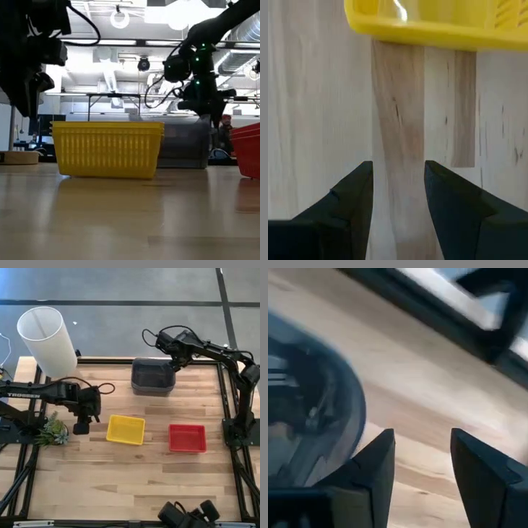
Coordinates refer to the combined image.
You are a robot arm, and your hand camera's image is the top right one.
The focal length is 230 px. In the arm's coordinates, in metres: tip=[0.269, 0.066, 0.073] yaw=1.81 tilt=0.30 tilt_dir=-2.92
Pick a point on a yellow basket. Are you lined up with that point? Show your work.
Yellow basket: pixel (451, 17)
Going straight down, the gripper lands at: (392, 149)
Error right in the picture ≈ 0.048 m
Error up in the picture ≈ 0.108 m
Picture right, in the arm's axes = (cos(yaw), sin(yaw)) = (cos(1.81), sin(1.81)) = (-0.237, 0.972)
Picture up, in the arm's axes = (-sin(yaw), cos(yaw)) = (-0.972, -0.237)
Move = error right × picture right + error up × picture up = 0.048 × (-0.237, 0.972) + 0.108 × (-0.972, -0.237) = (-0.116, 0.021) m
New position = tip + move = (0.269, 0.066) + (-0.116, 0.021) = (0.153, 0.087) m
Length of the move = √((-0.116)² + 0.021²) = 0.118 m
Lined up (within 0.02 m)? 0.118 ≥ 0.02, so no
